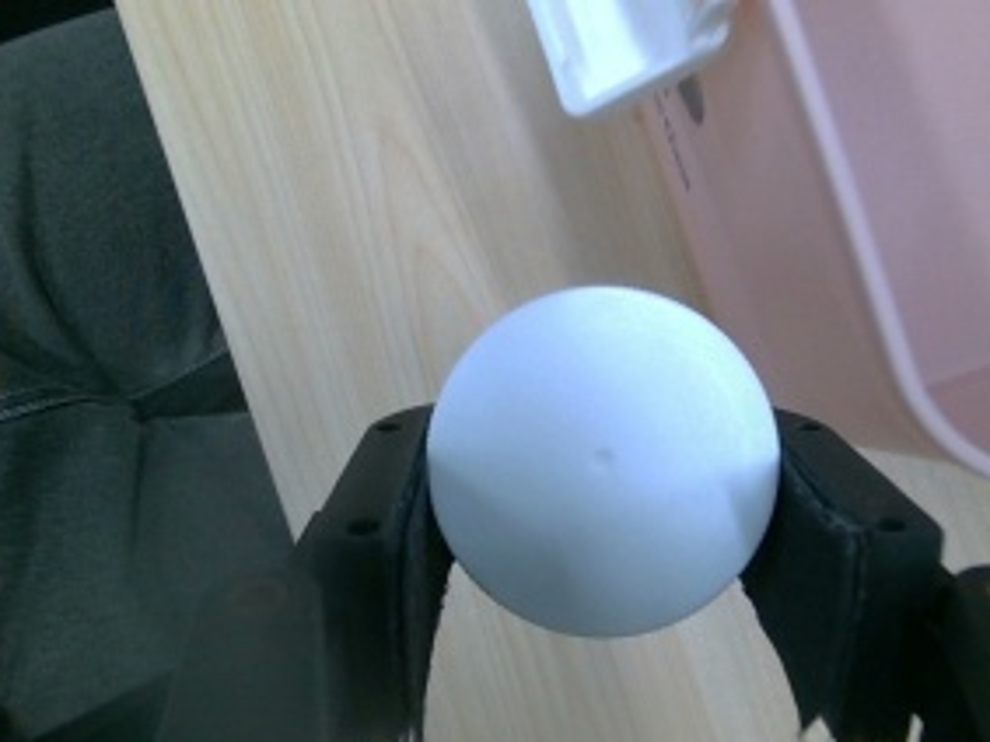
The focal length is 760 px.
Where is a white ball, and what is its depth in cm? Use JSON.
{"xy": [603, 453], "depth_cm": 8.1}
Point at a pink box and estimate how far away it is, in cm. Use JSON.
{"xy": [963, 173], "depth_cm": 23.2}
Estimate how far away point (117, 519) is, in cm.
31.8
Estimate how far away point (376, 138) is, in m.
0.243
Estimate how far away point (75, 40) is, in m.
0.329
